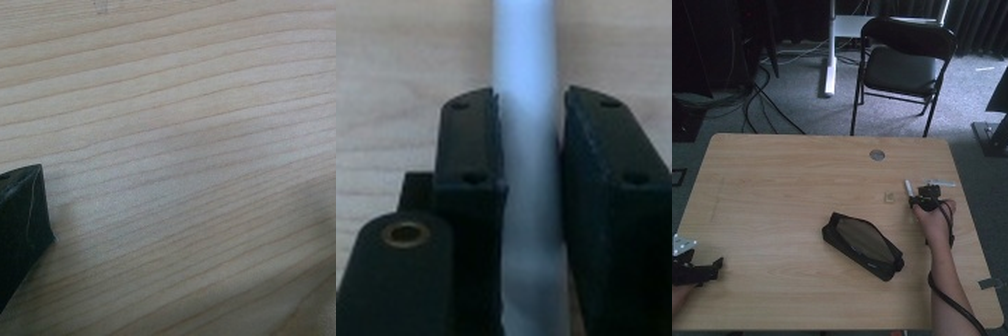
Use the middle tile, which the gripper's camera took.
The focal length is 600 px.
In terms of distance to the camera, which is greater: point (356, 97) or point (467, 191)?
Point (356, 97)
Which lies at a shorter distance from the camera: point (386, 276) or point (458, 20)?
Point (386, 276)
Please tell me the depth of point (467, 307) as seen from the camera. Roughly is fine.
~8 cm
